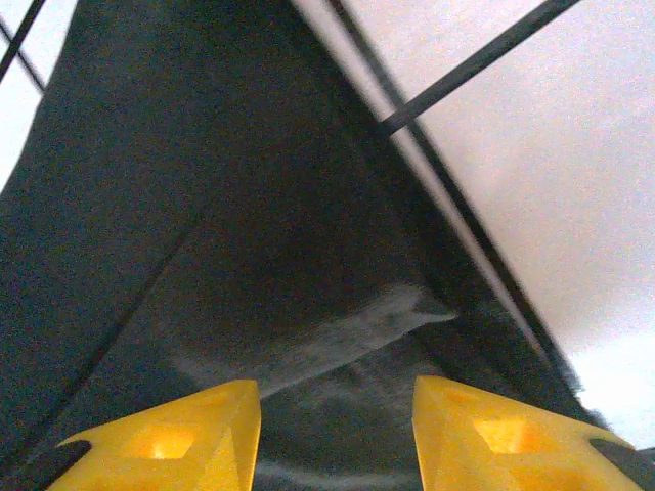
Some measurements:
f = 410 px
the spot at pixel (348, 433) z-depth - 13 cm
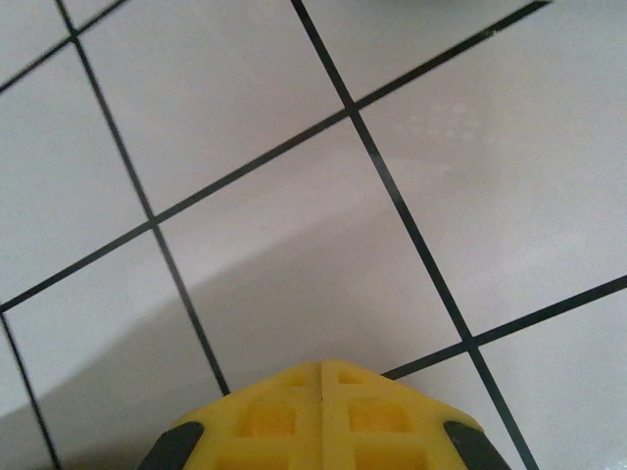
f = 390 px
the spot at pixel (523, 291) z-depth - 14 cm
